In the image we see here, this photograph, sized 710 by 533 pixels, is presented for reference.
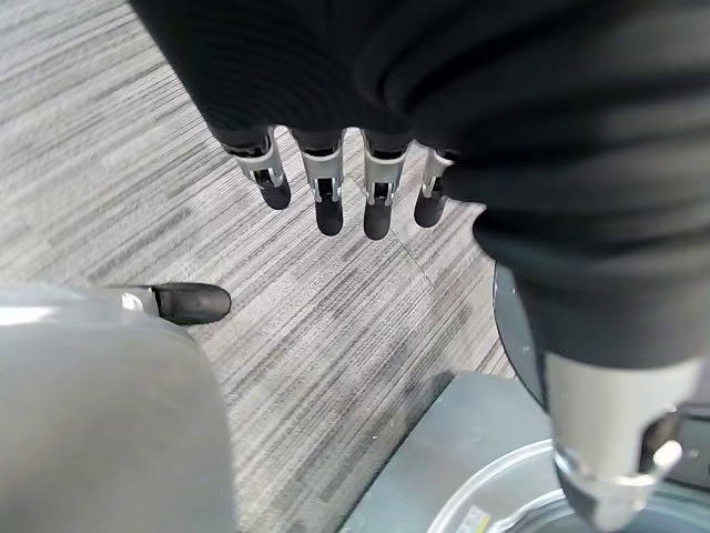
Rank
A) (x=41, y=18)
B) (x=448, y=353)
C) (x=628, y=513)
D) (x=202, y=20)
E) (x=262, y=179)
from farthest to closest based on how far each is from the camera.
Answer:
(x=448, y=353) → (x=41, y=18) → (x=262, y=179) → (x=628, y=513) → (x=202, y=20)

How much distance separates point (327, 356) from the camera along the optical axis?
58.6 cm

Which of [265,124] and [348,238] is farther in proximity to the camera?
[348,238]

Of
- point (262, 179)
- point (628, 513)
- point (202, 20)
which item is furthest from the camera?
point (262, 179)

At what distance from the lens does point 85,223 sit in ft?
1.500

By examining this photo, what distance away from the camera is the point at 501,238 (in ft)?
0.206

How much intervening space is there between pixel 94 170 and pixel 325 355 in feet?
1.369

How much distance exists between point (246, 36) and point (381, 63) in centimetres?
2.5

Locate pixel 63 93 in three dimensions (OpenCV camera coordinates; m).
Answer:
(-0.394, -0.253, 0.459)

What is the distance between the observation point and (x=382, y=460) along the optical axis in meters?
0.619

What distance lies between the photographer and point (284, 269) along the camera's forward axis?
0.563m

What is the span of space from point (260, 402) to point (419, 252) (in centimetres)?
39.4

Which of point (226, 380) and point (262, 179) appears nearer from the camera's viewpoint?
point (262, 179)

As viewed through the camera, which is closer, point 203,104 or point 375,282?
point 203,104

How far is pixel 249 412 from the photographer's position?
20.72 inches

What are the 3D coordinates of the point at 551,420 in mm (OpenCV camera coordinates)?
(43, 31, 79)

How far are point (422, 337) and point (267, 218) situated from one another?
0.359 m

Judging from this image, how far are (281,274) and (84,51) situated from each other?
39.7 centimetres

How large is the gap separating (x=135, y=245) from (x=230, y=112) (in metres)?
0.479

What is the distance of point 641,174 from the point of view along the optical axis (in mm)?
44

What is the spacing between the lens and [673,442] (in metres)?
0.070

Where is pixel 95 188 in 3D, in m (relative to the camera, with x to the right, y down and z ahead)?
(-0.353, -0.129, 0.464)

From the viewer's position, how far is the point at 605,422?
2.63 inches
